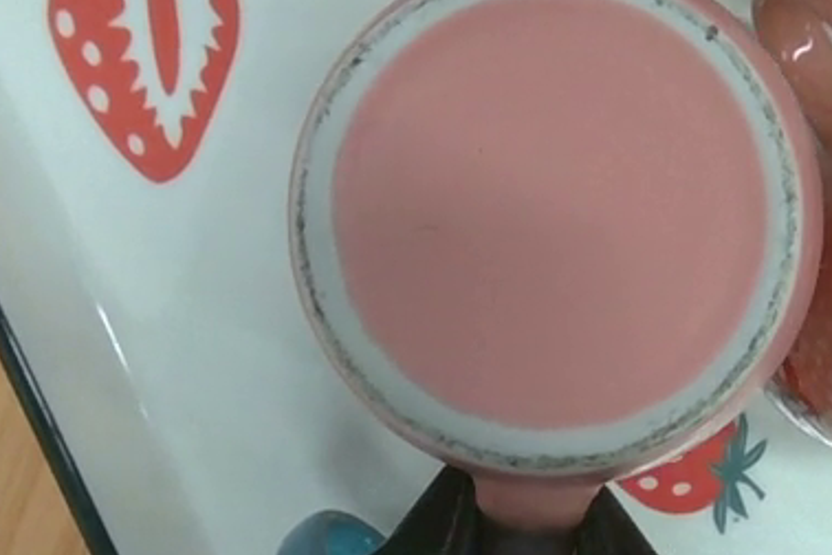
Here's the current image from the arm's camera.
the round pink mug at pixel (560, 201) grip opening = 5.9 cm
